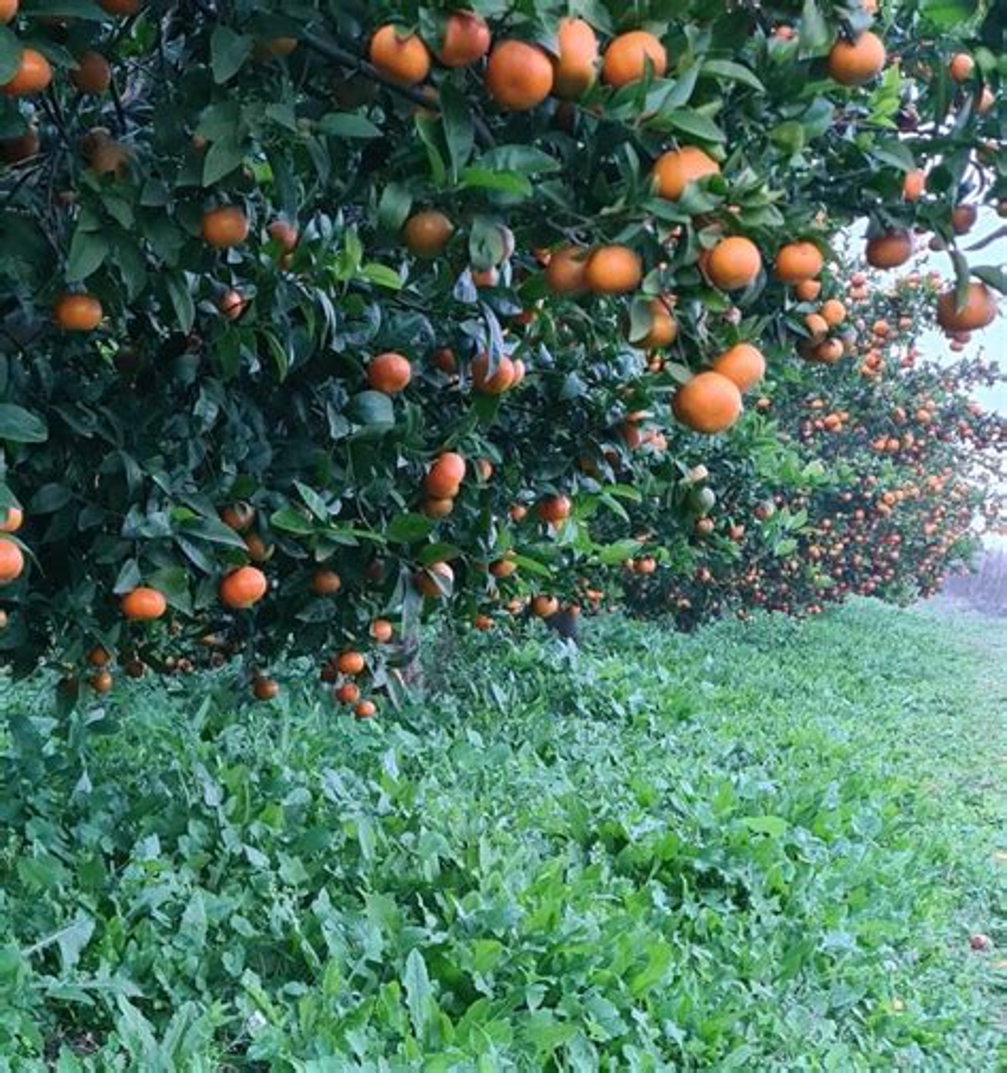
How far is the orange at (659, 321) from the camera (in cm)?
135.4
